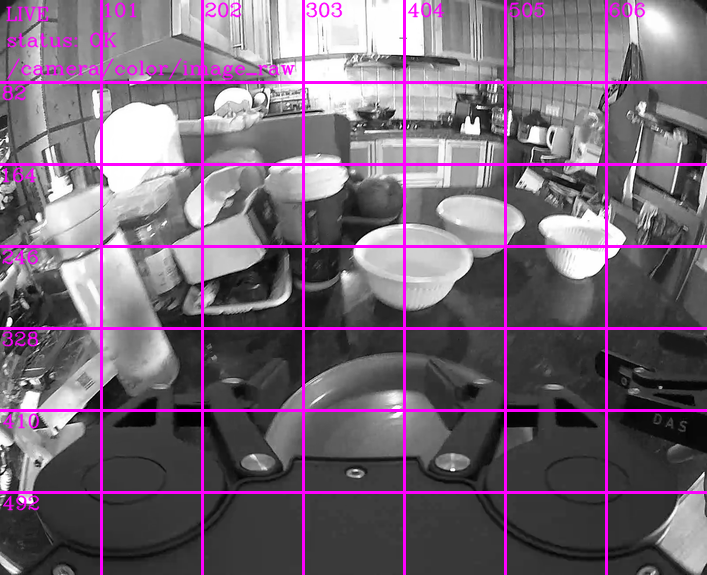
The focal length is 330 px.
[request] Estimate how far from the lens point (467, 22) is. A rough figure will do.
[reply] 86 in
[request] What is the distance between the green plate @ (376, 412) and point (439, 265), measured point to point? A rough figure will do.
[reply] 9 in
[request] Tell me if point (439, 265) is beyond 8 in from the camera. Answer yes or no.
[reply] yes
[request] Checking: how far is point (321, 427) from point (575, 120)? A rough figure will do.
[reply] 109 in
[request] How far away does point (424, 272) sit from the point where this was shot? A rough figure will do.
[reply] 16 in
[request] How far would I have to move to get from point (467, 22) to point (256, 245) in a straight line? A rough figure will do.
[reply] 127 in
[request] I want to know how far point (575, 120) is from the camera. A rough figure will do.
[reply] 75 in
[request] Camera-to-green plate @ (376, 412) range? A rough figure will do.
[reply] 10 in
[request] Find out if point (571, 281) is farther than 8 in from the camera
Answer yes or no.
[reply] yes
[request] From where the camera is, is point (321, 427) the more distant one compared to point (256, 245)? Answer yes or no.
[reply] no
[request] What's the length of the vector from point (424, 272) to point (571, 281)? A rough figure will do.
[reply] 9 in
